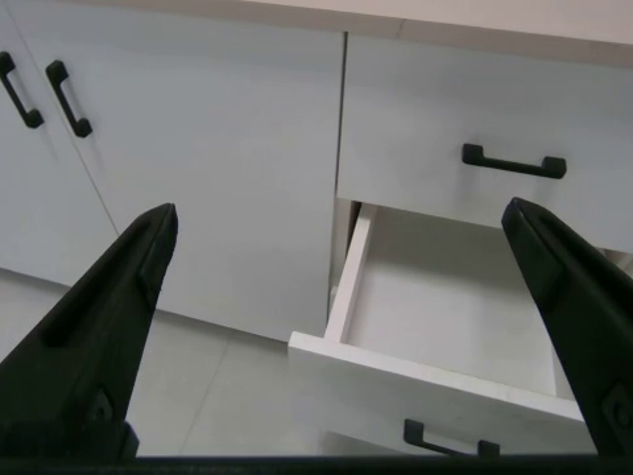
Query: Depth reading at pixel (x=504, y=137)? Measure in inches.
Result: I'd say 17.8 inches.
Query: camera to pixel (x=359, y=329) distance pls
Measure in inches.
Result: The depth is 25.2 inches.
Query: Is the camera closer to pixel (x=21, y=288) than to pixel (x=471, y=49)? (yes/no)
Result: no
Query: Between pixel (x=359, y=329) and pixel (x=21, y=288), what's the distance? Measure in inches.
Result: Roughly 35.9 inches.
Query: How far does pixel (x=49, y=180) lie from the point of view of this shot? Measure in inches.
Result: About 27.5 inches.
Query: How much distance separates the camera from pixel (x=30, y=58)? Measure in inches.
Result: The depth is 21.1 inches.
Query: Where along the depth axis is pixel (x=311, y=400), counting from the camera? Measure in inches.
Result: Roughly 20.3 inches.
Query: Please estimate how far pixel (x=504, y=137) lies from pixel (x=30, y=58). Measure in inches.
Result: Roughly 22.6 inches in a straight line.
